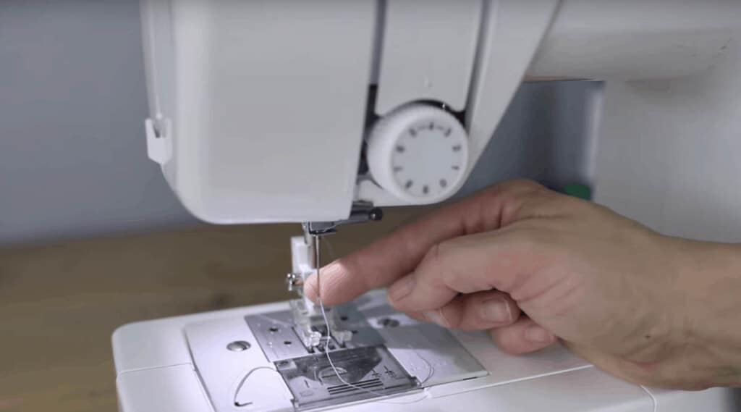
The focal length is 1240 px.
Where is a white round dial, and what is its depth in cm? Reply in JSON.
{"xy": [419, 153], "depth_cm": 36.4}
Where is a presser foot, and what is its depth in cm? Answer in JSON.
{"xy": [317, 326], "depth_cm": 43.4}
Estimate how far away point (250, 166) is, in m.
0.358
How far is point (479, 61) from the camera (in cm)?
36.9
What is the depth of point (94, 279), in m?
0.558
